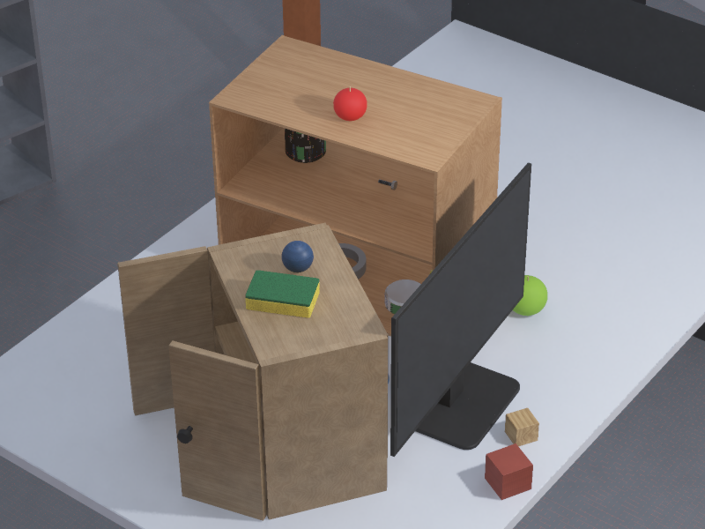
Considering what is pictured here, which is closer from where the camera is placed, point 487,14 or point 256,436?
point 256,436

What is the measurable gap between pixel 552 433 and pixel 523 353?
0.755 feet

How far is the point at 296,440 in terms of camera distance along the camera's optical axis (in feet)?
10.744

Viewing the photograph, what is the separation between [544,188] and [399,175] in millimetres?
469

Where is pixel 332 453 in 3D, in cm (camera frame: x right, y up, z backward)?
(-3.5, -33.3, -332.3)

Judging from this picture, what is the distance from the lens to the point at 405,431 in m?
3.388

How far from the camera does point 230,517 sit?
337.6 centimetres

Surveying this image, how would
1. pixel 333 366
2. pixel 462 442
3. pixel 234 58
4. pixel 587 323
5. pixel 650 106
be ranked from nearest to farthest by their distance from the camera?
pixel 333 366
pixel 462 442
pixel 587 323
pixel 650 106
pixel 234 58

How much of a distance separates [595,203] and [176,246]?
0.914 meters

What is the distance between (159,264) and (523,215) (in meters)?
0.706

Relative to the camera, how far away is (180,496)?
341.8 cm

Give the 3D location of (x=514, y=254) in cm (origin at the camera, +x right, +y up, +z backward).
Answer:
(30.9, 1.9, -360.3)

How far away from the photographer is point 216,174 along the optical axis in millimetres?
3748

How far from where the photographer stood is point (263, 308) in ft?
10.663

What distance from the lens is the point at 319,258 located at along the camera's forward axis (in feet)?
11.068

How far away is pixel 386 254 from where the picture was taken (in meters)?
3.963

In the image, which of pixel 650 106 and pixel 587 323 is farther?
pixel 650 106
